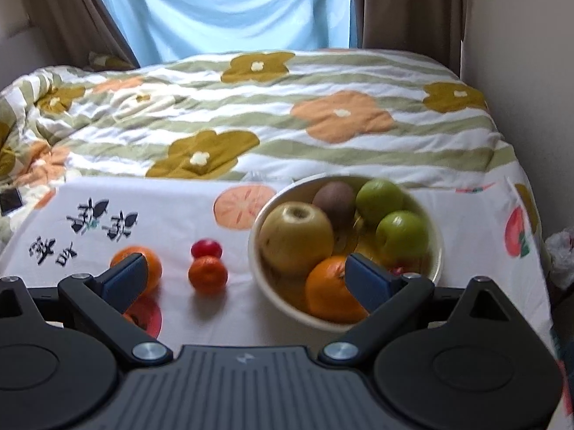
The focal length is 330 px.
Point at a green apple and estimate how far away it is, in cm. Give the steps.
Pixel: (296, 237)
Opposite edges: (265, 261), (325, 213)
Size in the image = √((325 − 265)² + (261 − 213)²) = 77 px
Actual size ≈ 7.3 cm
Distance from the camera = focal length × actual size ÷ size in the image = 330 × 7.3 ÷ 77 = 31.3 cm
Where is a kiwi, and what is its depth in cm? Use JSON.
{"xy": [335, 197], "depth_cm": 34.8}
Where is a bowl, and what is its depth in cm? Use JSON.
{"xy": [284, 292], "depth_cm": 30.0}
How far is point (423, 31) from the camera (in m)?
1.204
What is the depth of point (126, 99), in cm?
116.5
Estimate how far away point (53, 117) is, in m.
1.118
